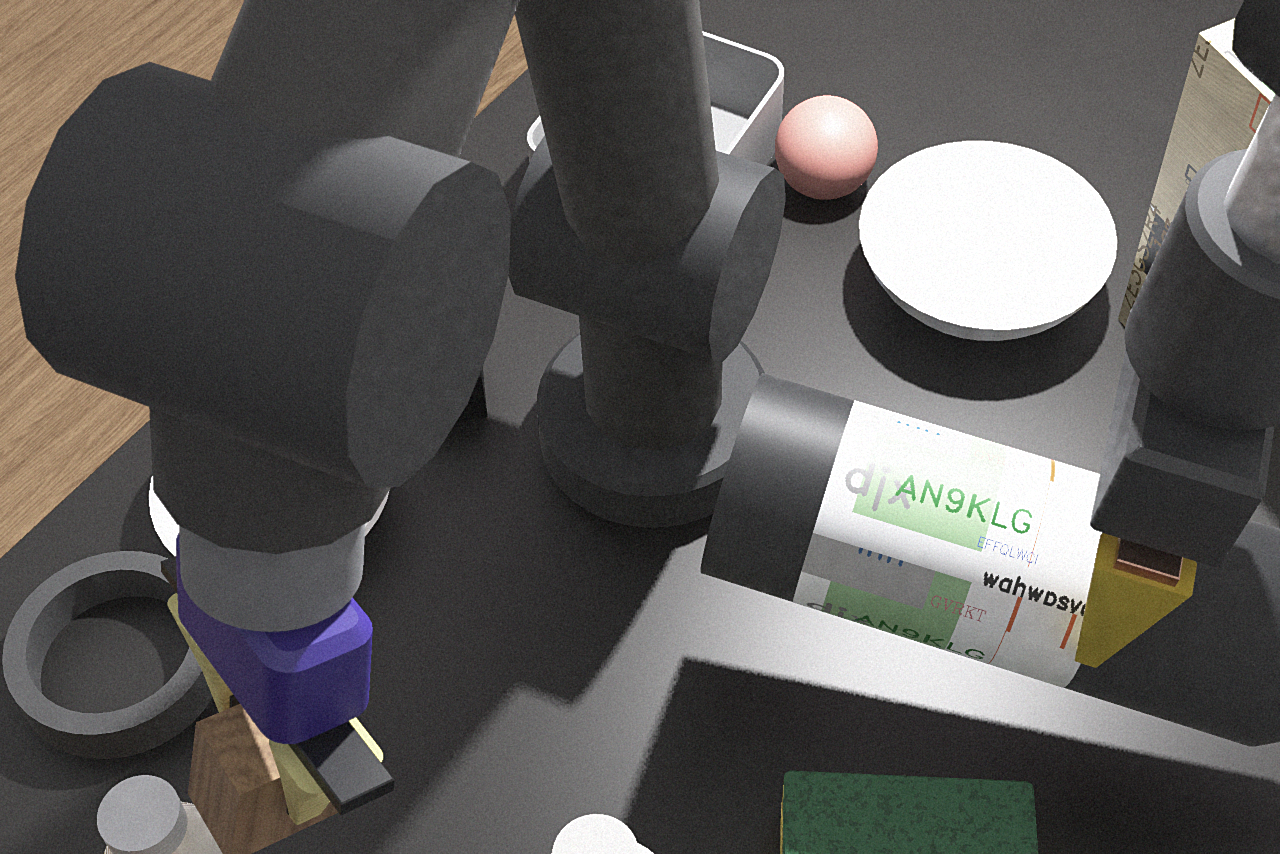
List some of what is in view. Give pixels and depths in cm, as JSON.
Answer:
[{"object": "bowl", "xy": [987, 239], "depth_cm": 101.0}]

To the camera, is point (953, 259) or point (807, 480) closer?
point (807, 480)

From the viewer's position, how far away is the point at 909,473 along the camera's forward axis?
0.729 m

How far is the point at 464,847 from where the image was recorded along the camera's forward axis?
2.659 feet

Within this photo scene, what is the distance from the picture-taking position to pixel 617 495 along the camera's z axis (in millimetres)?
886

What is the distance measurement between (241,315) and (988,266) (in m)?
0.626

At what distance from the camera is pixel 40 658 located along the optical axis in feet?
2.846

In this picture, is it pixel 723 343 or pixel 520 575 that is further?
pixel 520 575

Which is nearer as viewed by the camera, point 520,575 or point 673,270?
point 673,270

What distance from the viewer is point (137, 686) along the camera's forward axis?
86.2 centimetres

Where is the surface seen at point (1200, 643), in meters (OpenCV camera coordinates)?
(0.216, 0.083, 0.710)

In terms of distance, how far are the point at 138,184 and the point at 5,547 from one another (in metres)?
1.617

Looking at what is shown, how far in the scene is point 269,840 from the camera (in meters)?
0.621

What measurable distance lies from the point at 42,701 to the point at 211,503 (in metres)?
0.380

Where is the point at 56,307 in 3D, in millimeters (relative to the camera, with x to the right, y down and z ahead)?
(-147, -30, 466)

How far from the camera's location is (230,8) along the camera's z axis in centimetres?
247.1

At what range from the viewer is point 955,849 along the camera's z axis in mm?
763

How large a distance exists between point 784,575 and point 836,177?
12.88 inches
